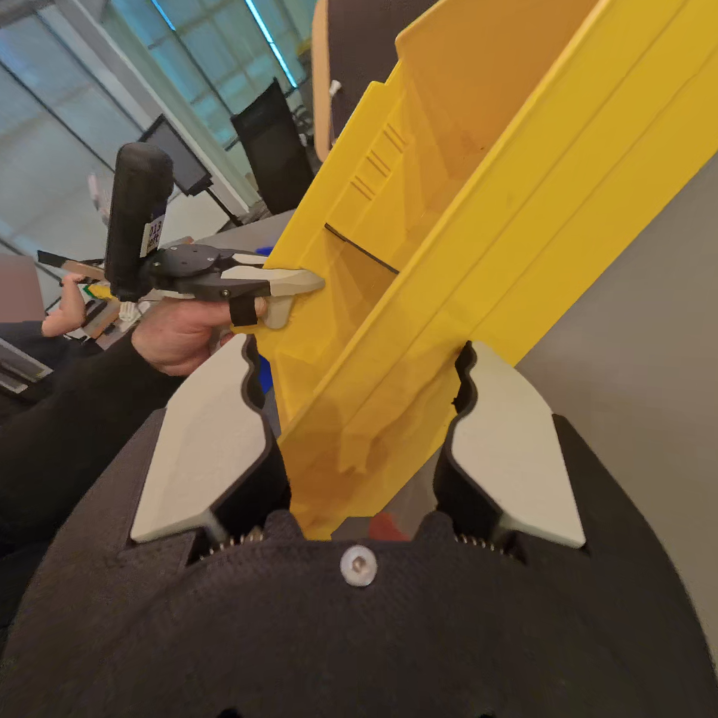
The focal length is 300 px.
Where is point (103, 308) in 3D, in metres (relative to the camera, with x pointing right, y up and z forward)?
(-1.428, 0.281, 1.680)

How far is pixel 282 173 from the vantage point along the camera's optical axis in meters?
1.37

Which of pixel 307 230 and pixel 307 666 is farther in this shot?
pixel 307 230

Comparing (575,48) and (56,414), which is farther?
(56,414)

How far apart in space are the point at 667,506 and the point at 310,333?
11.70 inches

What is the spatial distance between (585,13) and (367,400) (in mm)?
205

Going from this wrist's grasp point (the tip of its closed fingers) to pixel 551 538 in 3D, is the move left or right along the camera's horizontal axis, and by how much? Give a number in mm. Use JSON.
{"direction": "right", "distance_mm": 37}

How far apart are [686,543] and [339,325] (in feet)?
0.95

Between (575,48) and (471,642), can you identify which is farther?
(575,48)

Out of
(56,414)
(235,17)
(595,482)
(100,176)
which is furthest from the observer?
(235,17)

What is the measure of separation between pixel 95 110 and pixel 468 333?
594.0cm

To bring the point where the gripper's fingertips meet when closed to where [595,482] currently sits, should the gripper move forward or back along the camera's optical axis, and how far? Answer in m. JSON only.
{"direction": "back", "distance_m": 0.076}

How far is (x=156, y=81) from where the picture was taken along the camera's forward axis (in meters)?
4.00

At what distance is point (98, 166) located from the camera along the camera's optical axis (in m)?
3.94

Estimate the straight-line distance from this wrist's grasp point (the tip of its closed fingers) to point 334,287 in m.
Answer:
0.17

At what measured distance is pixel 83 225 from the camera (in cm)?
391.9

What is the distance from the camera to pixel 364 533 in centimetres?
26.7

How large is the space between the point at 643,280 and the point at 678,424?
0.469ft

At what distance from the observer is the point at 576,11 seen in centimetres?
14.1

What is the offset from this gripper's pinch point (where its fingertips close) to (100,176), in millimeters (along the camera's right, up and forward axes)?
(-3389, 2387, 3810)

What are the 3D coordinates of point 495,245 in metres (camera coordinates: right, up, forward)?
(0.052, 0.043, 0.114)

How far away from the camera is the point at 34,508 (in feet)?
0.88

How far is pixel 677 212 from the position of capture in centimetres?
29.9

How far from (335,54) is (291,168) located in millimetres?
987

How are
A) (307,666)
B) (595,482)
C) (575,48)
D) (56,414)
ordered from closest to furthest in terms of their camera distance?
(307,666) → (595,482) → (575,48) → (56,414)

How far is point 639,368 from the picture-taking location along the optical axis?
0.23 metres

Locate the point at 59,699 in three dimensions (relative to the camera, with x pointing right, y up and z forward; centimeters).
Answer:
(-3.9, -4.4, 3.9)
